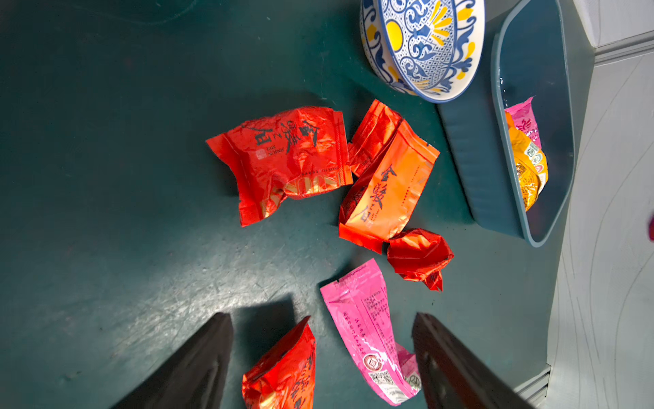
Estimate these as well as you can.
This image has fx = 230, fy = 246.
> How big is the orange sachet at pixel (x=378, y=206) along its longest side?
around 3.9 in
> Judging by the image, how wide do you think the orange sachet at pixel (x=378, y=206) is?
Approximately 2.1 in.
> Could you check which is nearer to the camera, the pink sachet at pixel (x=355, y=297) or the red tea bag at pixel (x=284, y=152)?
The nearer one is the red tea bag.
